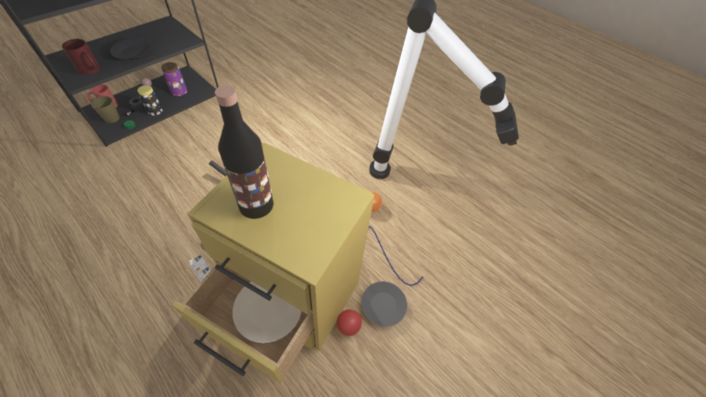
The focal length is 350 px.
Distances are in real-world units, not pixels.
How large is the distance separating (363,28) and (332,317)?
1.903 m

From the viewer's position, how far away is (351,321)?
1.076 m

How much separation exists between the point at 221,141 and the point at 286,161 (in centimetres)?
26.4

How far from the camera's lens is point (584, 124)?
1.826m

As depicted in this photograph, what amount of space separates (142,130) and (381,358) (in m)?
1.425

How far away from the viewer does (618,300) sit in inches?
49.25

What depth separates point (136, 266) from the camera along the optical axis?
121.5 centimetres

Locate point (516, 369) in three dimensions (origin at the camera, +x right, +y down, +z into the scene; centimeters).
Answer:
(51.0, 53.2, 109.3)

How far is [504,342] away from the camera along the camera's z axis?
114.0cm

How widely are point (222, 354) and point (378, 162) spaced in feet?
2.898

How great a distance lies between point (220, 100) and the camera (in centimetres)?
53.6

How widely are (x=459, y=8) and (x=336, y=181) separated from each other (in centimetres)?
228.5

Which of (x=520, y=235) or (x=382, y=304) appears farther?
(x=520, y=235)

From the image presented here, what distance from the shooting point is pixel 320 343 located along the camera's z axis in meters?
1.045

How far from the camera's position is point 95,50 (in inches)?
57.97

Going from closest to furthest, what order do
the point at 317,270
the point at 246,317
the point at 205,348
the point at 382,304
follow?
the point at 317,270
the point at 205,348
the point at 246,317
the point at 382,304

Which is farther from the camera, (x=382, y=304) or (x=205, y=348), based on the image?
(x=382, y=304)

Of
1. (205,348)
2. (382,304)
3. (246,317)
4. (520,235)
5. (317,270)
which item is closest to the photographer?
(317,270)

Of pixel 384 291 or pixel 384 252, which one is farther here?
pixel 384 252

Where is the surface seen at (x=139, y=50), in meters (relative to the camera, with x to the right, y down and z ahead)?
(-0.904, -0.630, 1.488)

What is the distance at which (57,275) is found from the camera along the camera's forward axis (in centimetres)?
118.0

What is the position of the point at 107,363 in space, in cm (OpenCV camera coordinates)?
(-72.3, 48.6, 103.3)

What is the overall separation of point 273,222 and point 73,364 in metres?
0.823
